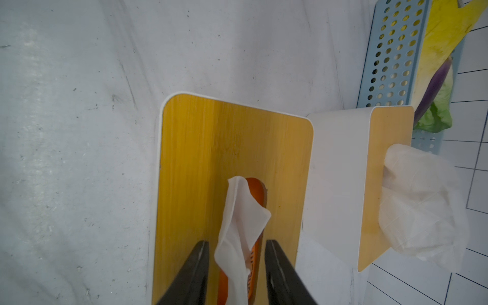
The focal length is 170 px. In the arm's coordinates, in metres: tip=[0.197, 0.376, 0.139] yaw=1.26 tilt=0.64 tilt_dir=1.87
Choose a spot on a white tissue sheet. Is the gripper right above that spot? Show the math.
White tissue sheet: pixel (422, 220)
Going straight down, the gripper lands at: (218, 226)
Offset right in the picture ≈ 0.237 m
Offset up in the picture ≈ -0.033 m, after correcting for the viewing angle (in raw pixels, the point is above the landing spot)
Picture right, in the arm's axes = (cos(yaw), sin(yaw)) = (cos(1.26), sin(1.26)) = (0.306, 0.952)
Picture up, in the arm's axes = (-sin(yaw), cos(yaw)) = (-0.952, 0.306)
Move = offset right × picture right + offset up × picture up = 0.237 × (0.306, 0.952) + (-0.033) × (-0.952, 0.306) = (0.104, 0.216) m
Target = tip + move = (0.197, 0.376) + (0.104, 0.216) = (0.301, 0.592) m
Length of the move = √(0.104² + 0.216²) = 0.240 m
Lined up (within 0.02 m)? 0.240 ≥ 0.02, so no
